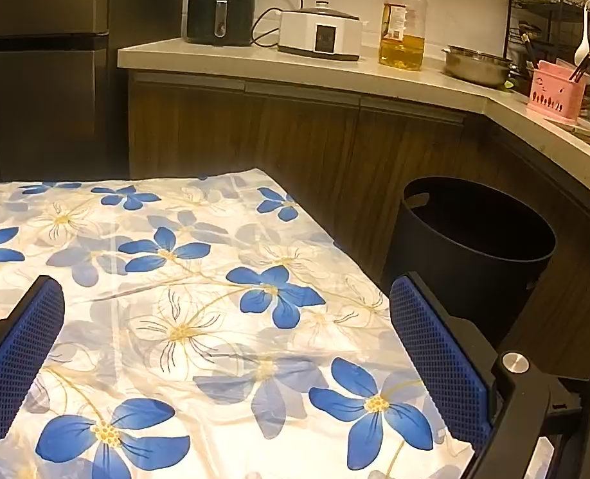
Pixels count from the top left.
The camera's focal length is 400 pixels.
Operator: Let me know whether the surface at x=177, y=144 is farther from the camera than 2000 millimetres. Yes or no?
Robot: No
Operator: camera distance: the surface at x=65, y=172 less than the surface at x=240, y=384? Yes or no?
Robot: No
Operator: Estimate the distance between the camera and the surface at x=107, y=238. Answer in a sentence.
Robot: From where the picture was taken, the surface at x=107, y=238 is about 422 millimetres away.
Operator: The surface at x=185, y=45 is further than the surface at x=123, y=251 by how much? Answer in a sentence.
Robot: The distance from the camera to the surface at x=185, y=45 exceeds that to the surface at x=123, y=251 by 659 millimetres.
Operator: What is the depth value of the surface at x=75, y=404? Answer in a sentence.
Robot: The surface at x=75, y=404 appears at a camera distance of 242 millimetres.
